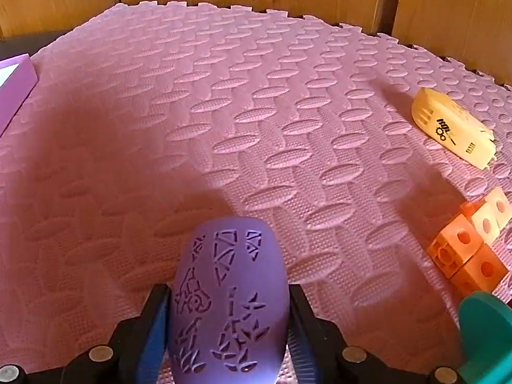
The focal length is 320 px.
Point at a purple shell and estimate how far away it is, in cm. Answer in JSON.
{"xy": [228, 322], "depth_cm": 9.3}
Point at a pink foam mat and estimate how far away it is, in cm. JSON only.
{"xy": [234, 116], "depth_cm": 20.1}
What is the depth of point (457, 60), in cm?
28.5
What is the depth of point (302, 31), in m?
0.295
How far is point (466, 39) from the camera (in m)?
0.259
